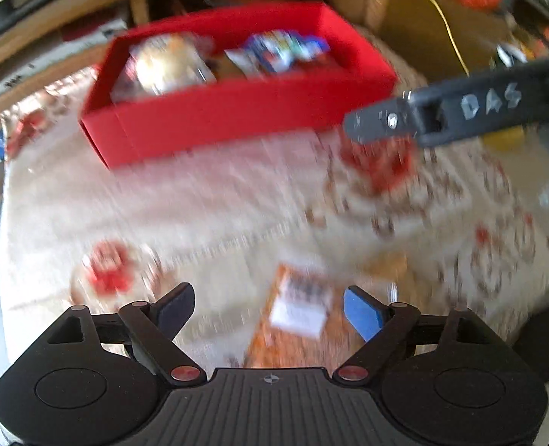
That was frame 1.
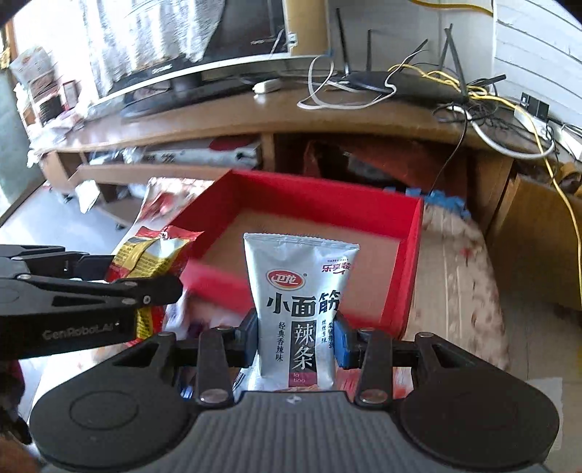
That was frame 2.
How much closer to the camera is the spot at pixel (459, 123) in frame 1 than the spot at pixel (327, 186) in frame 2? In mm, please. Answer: 246 millimetres
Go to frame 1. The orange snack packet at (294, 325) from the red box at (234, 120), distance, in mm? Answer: about 169 millimetres
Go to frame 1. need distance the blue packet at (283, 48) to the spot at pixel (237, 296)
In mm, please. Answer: about 239 millimetres
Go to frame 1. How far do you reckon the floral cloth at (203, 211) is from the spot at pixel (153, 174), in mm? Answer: about 64 millimetres
